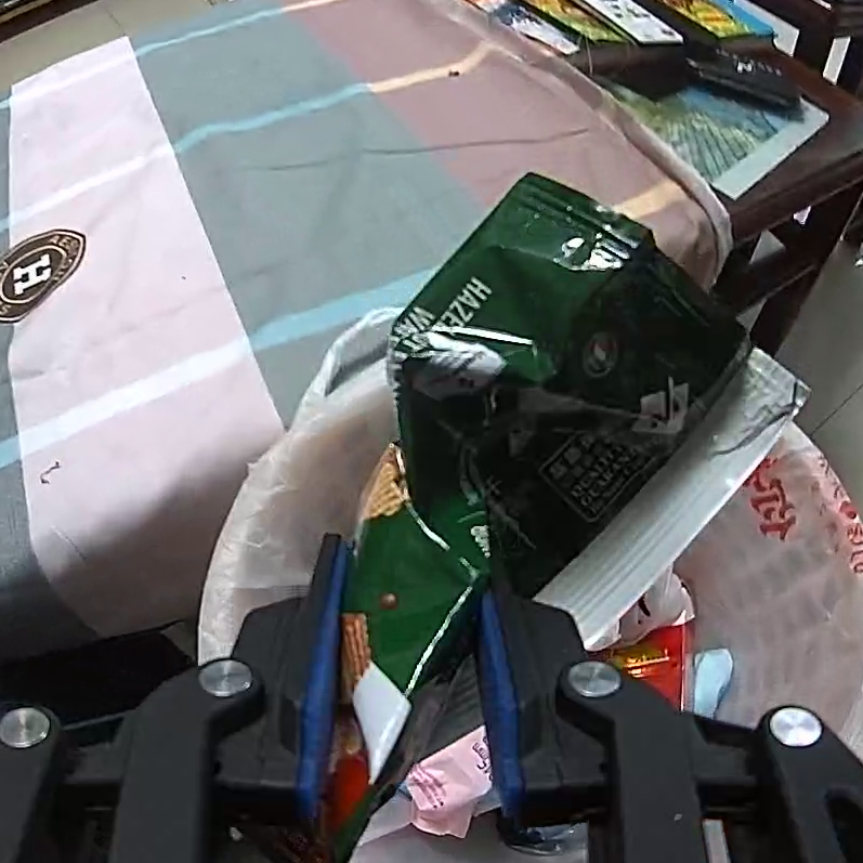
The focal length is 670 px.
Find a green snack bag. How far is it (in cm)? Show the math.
Position in the image: (554, 364)
Opposite edges: (421, 513), (656, 249)
Apparent size = √((656 − 421)² + (513 − 249)²) = 353 px
True size ≈ 5.9 cm
Depth = focal length × true size ÷ apparent size = 670 × 5.9 ÷ 353 = 11.2 cm
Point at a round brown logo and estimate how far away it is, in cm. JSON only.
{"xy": [43, 261], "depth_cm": 37.0}
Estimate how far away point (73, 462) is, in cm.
28.5
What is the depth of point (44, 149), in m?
0.450
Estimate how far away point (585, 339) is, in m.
0.106
